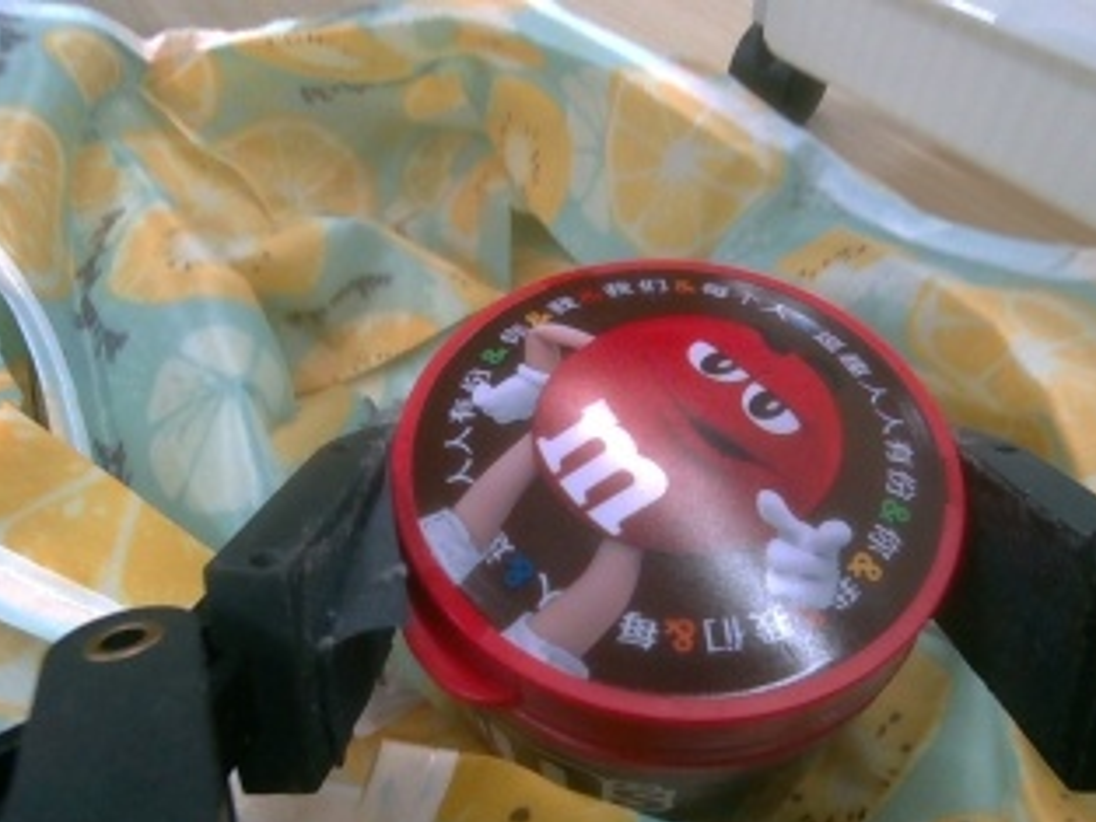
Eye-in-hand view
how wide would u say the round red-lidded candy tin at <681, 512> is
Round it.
Approximately 6 cm.
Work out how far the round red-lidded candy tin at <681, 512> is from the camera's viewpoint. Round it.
Approximately 8 cm.
